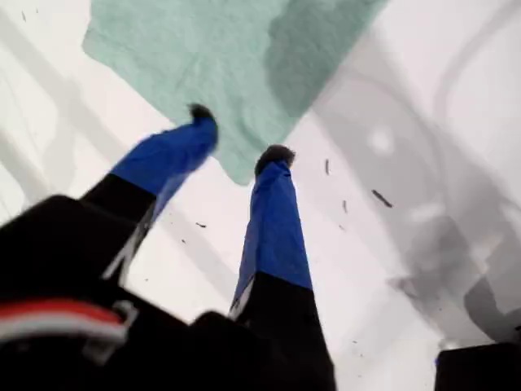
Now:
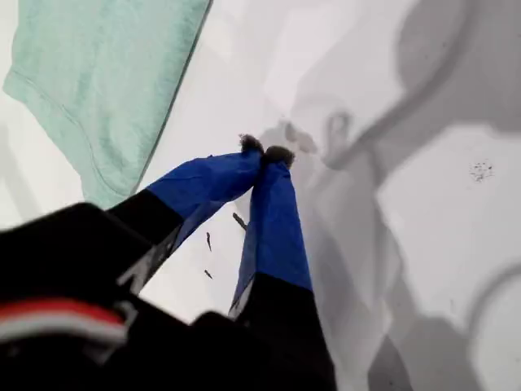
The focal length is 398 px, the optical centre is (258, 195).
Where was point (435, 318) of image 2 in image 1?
out of view
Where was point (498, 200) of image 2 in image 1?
out of view
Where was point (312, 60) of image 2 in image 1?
[491, 59]
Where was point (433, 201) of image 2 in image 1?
out of view
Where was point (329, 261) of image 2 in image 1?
[487, 215]
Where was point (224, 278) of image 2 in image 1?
[379, 226]
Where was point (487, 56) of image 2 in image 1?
out of view
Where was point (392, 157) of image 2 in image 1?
out of view
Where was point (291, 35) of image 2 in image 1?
[471, 36]
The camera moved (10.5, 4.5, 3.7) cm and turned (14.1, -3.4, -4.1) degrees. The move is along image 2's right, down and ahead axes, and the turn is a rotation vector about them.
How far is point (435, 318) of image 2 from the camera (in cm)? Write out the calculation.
In image 1: out of view, so can't triangulate
Depth by eye ≈ 14.3 cm
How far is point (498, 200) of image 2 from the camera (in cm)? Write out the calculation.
In image 1: out of view, so can't triangulate
Depth by eye ≈ 12.8 cm
